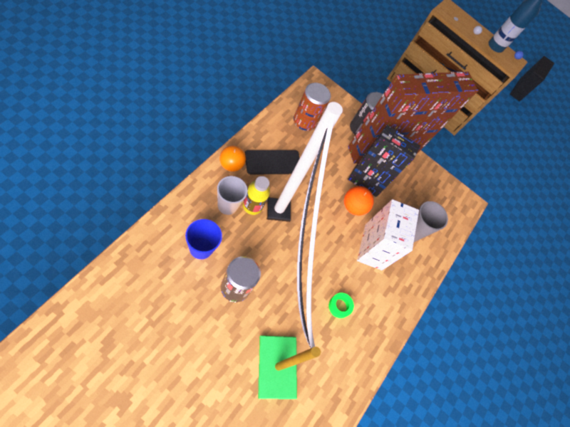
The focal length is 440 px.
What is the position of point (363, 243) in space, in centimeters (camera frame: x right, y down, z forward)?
(18.8, 7.1, 105.1)

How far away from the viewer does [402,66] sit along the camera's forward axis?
2.413 metres

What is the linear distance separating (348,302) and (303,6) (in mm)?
2250

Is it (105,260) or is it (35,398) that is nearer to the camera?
(35,398)

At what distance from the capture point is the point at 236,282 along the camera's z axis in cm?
82.8

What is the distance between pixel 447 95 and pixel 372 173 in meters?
0.242

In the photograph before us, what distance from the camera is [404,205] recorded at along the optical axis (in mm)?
961

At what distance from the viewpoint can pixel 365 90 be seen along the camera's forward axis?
99.15 inches

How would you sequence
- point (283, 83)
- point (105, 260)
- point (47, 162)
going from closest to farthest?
point (105, 260) → point (47, 162) → point (283, 83)

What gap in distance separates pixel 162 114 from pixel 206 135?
0.787ft

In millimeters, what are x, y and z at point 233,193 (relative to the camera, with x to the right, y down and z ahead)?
(-120, -47, 1009)

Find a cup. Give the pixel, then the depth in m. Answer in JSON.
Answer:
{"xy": [203, 238], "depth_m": 0.971}

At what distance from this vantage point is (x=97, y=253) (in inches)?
70.36

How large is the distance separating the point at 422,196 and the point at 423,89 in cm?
33.6

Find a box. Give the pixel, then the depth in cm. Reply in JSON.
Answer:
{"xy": [415, 108], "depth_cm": 96.9}

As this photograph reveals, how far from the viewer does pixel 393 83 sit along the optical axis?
94.1cm

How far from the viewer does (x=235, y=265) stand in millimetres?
841

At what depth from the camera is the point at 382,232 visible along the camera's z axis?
36.92 inches

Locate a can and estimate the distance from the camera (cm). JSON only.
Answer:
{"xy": [240, 279], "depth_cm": 83.2}

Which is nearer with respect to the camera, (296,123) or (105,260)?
(105,260)
